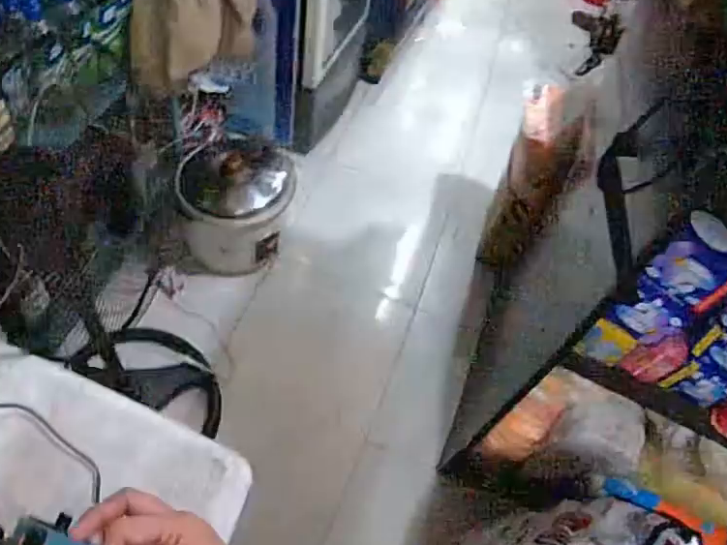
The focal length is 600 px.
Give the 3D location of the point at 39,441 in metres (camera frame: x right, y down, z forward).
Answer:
(-0.347, 0.181, 0.557)

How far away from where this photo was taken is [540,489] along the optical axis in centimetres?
108.1

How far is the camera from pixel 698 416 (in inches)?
34.96

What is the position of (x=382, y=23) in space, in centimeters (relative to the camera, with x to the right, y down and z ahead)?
(9.1, -84.8, 191.7)

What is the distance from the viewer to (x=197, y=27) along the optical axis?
1.19 meters

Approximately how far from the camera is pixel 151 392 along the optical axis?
4.193 feet

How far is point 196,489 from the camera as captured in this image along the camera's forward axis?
21.53 inches

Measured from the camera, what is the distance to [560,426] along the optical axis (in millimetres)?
1069

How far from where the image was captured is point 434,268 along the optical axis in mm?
1710

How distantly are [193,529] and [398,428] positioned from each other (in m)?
1.18

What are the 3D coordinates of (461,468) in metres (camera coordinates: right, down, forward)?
(0.232, 0.431, 1.282)

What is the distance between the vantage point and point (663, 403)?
907 millimetres

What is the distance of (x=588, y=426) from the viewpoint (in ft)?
3.46
